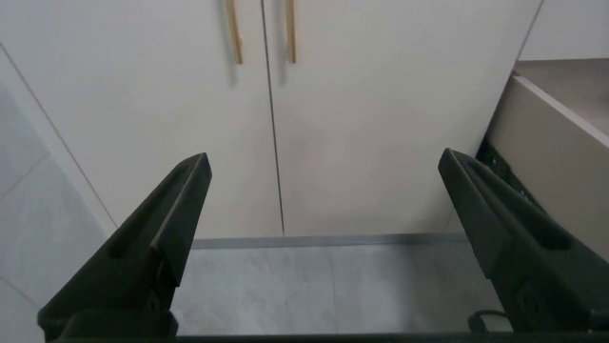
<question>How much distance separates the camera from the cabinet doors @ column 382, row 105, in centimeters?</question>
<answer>around 53.2 cm</answer>
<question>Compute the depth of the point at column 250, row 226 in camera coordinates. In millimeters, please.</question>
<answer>around 734 mm</answer>
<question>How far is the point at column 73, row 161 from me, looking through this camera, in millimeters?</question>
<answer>around 598 mm</answer>
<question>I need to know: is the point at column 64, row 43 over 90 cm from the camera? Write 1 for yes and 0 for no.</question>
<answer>0</answer>
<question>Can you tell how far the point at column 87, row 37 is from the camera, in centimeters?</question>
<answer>around 45.0 cm</answer>
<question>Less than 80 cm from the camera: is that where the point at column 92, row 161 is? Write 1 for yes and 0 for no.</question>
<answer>1</answer>
